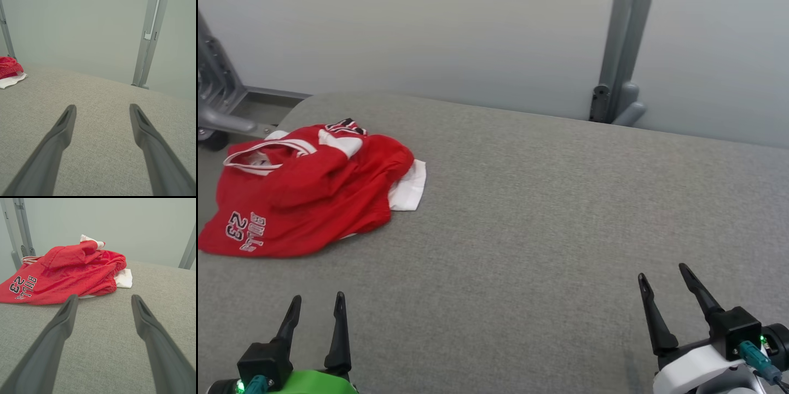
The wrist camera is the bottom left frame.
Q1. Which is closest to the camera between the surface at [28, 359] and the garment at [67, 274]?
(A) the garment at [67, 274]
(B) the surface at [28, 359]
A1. (B) the surface at [28, 359]

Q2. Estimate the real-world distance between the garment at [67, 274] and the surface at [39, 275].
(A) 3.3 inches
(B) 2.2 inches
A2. (B) 2.2 inches

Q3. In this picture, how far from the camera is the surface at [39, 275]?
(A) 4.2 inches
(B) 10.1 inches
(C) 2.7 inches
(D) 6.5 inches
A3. (B) 10.1 inches

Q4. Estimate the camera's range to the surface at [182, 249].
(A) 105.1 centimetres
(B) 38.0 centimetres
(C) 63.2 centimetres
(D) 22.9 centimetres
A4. (C) 63.2 centimetres

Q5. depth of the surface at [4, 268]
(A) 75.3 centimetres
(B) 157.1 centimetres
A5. (A) 75.3 centimetres

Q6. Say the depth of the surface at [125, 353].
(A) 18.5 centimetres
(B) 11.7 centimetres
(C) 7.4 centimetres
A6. (A) 18.5 centimetres

